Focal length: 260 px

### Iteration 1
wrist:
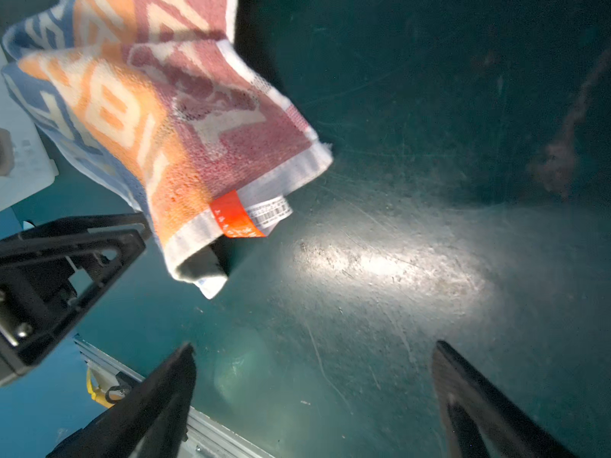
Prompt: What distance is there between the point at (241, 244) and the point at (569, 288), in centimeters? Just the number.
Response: 19.6

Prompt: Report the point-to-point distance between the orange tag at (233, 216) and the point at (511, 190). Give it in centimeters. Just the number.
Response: 12.5


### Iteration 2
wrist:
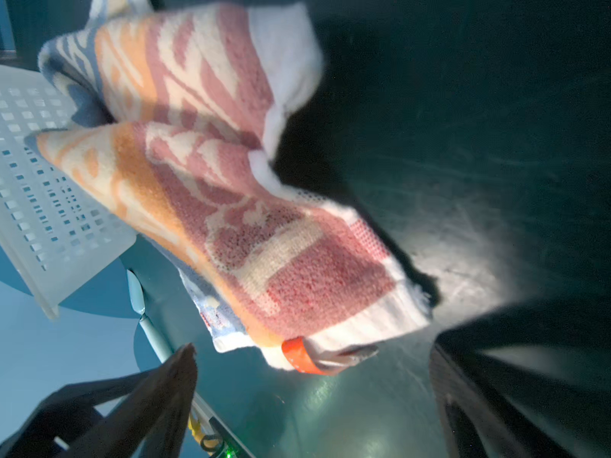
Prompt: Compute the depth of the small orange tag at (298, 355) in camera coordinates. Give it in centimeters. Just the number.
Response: 11.3

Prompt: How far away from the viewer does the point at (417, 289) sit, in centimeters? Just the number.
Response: 8.8

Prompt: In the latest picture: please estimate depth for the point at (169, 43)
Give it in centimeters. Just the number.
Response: 8.6

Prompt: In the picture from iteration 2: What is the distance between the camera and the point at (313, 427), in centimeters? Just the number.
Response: 20.2

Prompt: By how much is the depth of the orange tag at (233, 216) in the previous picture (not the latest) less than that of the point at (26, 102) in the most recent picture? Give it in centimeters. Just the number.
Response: 12.7

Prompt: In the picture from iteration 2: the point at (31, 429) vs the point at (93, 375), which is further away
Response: point at (93, 375)

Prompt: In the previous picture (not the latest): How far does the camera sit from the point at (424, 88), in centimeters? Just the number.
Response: 11.2

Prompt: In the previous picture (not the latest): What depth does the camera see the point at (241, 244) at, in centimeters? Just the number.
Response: 21.2

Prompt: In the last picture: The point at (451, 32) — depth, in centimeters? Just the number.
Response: 5.6

